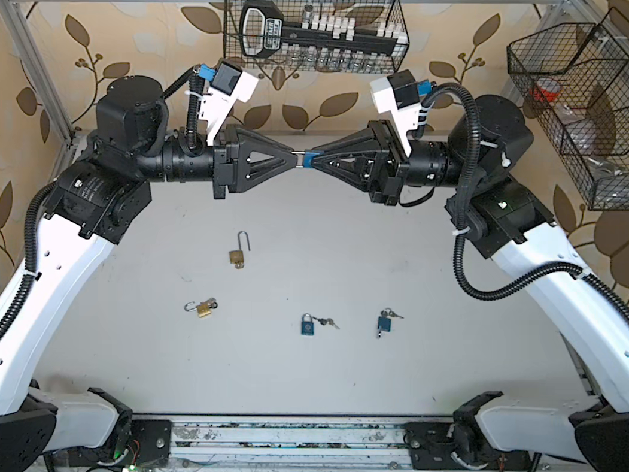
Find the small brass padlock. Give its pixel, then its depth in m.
(203, 309), 0.904 m
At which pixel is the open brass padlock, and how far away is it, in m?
(236, 257), 0.982 m
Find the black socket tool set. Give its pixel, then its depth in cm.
(327, 47), 87.4 cm
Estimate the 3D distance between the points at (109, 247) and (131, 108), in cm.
14.3
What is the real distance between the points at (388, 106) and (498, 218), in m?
0.171
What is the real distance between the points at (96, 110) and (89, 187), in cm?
7.7
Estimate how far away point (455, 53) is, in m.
1.071
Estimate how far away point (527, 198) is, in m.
0.496
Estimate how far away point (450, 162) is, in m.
0.520
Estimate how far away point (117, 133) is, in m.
0.439
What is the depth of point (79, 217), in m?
0.430
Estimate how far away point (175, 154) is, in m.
0.492
